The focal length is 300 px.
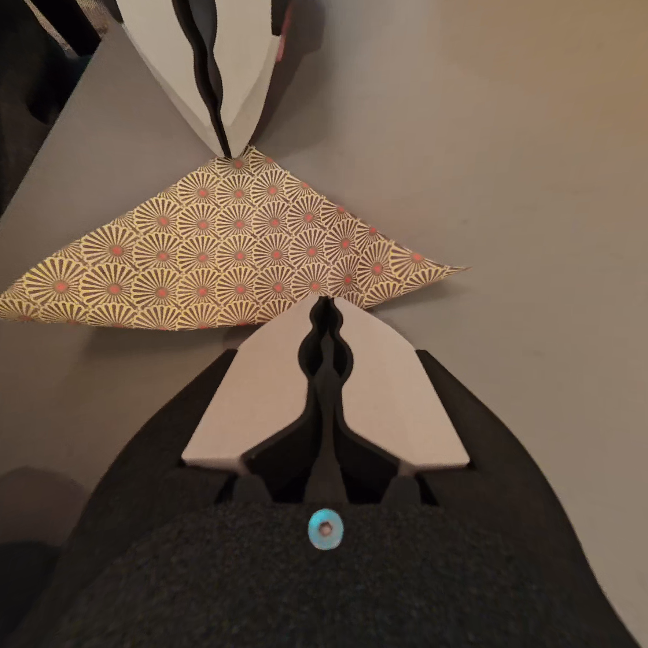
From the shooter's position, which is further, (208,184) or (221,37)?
(208,184)

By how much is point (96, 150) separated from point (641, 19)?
0.293 m

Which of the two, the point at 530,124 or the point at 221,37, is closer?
the point at 221,37

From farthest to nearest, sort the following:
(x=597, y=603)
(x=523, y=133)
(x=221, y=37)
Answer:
(x=523, y=133) > (x=221, y=37) > (x=597, y=603)

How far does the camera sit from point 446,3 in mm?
156

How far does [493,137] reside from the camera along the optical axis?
14.5cm

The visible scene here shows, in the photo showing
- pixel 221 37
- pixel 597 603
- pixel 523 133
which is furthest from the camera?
pixel 523 133

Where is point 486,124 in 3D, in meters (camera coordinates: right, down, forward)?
(0.082, -0.100, 0.146)

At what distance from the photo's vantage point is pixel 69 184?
0.175 m

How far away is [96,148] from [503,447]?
24.3 centimetres

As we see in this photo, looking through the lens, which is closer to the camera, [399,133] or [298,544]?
[298,544]

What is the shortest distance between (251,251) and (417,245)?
83 millimetres

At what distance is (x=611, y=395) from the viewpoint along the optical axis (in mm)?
125

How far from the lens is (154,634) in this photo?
0.128 feet

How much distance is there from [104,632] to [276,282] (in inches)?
4.87

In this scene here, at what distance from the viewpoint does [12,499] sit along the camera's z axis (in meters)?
0.156

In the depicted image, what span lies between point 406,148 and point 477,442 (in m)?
0.144

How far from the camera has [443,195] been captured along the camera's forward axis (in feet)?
0.475

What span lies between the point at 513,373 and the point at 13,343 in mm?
260

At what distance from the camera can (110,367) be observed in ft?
0.517

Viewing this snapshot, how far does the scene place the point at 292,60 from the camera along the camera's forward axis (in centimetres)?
16.5

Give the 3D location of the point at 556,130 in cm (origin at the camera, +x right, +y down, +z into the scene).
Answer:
(11.3, -9.4, 14.1)

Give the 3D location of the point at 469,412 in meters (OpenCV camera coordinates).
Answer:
(0.037, 0.022, 0.074)
